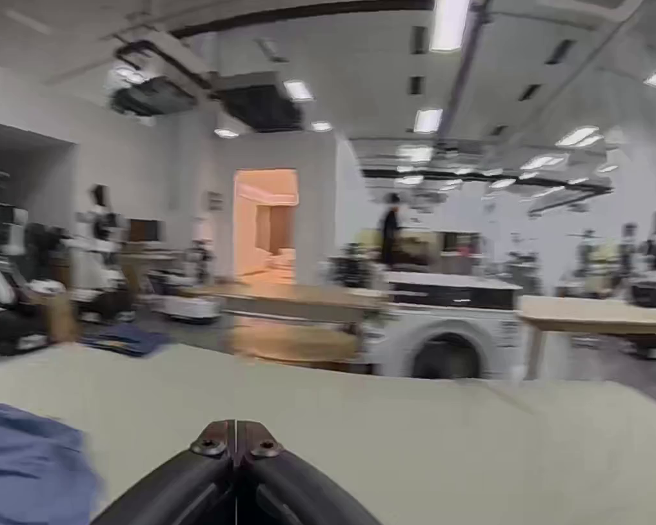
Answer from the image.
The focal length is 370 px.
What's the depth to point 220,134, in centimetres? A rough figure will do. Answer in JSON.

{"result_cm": 668}

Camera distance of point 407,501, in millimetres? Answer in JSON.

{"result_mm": 515}

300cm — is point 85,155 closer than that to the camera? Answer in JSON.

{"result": false}

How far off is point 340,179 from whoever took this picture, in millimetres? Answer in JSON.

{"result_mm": 6824}

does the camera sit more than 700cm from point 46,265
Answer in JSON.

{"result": false}

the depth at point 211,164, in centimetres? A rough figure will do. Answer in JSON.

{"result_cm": 642}

